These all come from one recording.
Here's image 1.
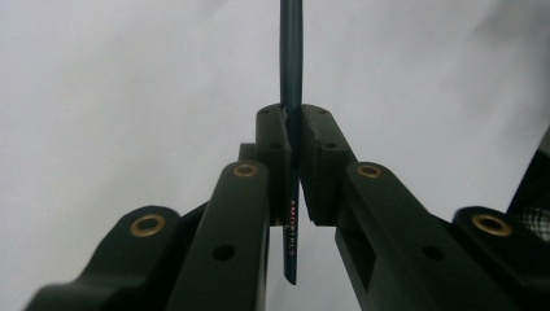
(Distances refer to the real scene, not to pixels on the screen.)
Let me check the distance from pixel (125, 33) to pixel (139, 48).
1.5 centimetres

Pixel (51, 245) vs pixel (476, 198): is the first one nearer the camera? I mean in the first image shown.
yes

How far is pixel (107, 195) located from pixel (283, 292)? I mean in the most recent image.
12.0 centimetres

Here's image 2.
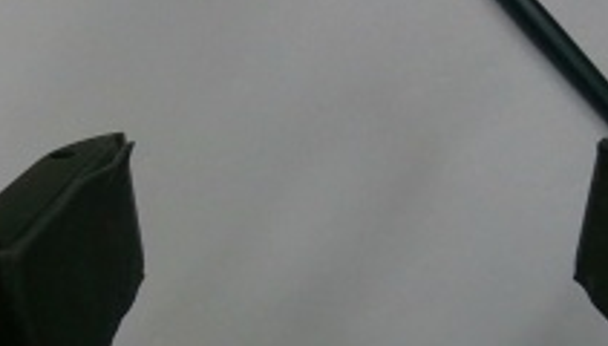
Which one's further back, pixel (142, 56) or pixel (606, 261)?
pixel (142, 56)

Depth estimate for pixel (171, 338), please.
17.6 centimetres

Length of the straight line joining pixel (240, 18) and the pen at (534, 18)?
8.9 centimetres

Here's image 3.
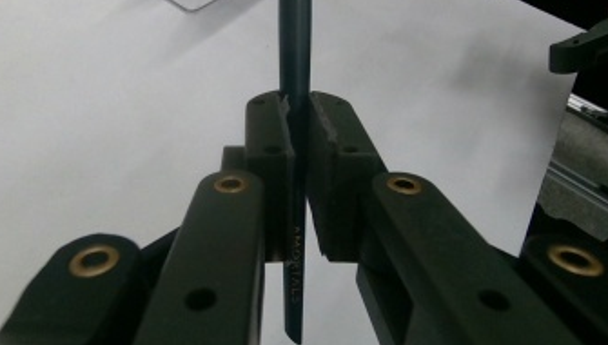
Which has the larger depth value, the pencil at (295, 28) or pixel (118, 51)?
pixel (118, 51)

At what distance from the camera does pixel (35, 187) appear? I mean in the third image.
19.6 centimetres

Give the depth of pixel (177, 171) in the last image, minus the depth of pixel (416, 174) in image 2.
4.0 centimetres

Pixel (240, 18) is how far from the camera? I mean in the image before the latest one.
20.0 centimetres

